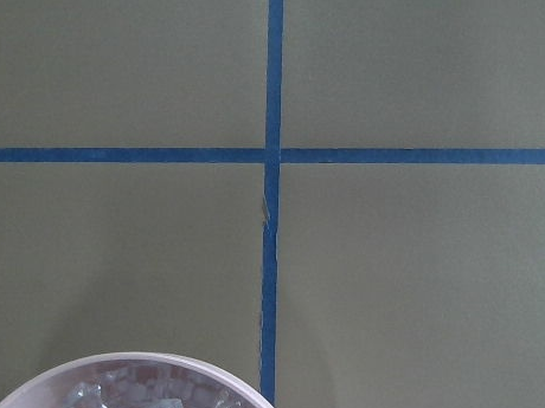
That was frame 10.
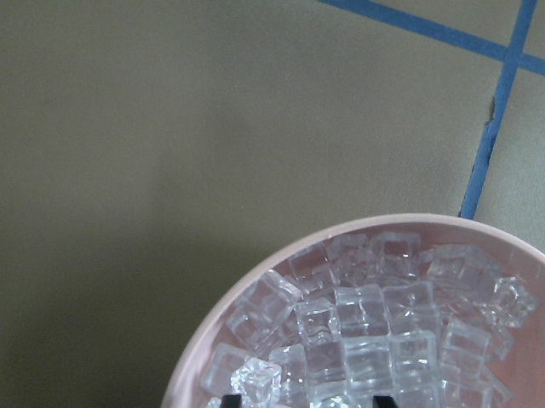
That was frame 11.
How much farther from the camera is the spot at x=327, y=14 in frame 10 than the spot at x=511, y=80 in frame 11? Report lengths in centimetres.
12.2 centimeters
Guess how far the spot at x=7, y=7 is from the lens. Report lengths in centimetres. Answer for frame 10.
40.5 centimeters
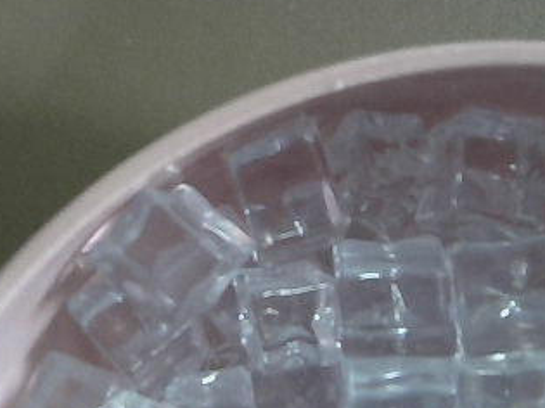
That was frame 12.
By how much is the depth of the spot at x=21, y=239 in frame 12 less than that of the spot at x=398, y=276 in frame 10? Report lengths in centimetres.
14.9 centimeters
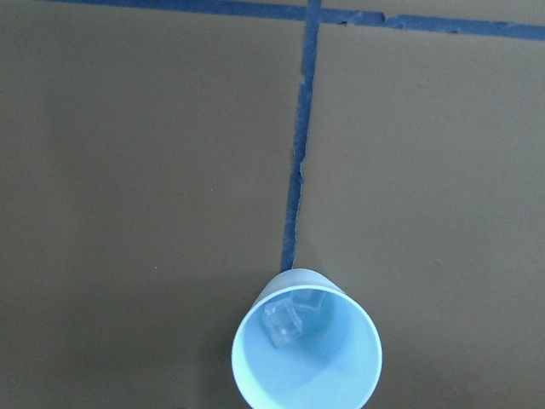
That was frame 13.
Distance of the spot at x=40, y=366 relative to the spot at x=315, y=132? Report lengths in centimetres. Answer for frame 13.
26.7 centimeters
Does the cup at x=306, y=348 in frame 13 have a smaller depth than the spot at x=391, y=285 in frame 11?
no
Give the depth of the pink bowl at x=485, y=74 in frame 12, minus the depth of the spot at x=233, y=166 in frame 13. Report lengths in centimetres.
-15.0 centimeters
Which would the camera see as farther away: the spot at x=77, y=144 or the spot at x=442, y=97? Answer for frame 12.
the spot at x=77, y=144
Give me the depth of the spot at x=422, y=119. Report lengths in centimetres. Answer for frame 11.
25.5 centimeters
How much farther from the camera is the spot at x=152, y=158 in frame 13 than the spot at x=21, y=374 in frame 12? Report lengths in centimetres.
10.8 centimeters
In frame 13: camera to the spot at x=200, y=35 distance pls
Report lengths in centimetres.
27.5 centimeters
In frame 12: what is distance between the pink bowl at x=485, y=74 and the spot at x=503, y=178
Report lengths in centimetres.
4.6 centimeters
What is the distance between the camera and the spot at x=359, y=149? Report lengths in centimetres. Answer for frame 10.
37.1 centimeters
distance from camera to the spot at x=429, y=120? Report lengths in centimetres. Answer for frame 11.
25.6 centimeters
